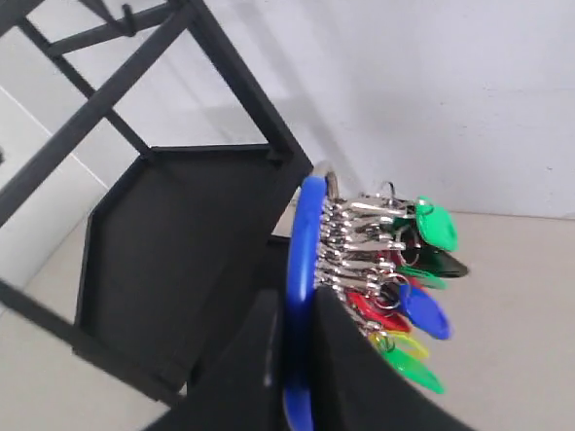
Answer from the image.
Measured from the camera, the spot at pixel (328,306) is 10.3 cm away.
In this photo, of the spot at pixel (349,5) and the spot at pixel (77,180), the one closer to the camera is the spot at pixel (349,5).
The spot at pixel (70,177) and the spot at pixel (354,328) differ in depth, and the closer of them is the spot at pixel (354,328).
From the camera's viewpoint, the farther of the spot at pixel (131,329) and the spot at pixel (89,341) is the spot at pixel (131,329).
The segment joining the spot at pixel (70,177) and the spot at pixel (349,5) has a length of 74.4 cm.
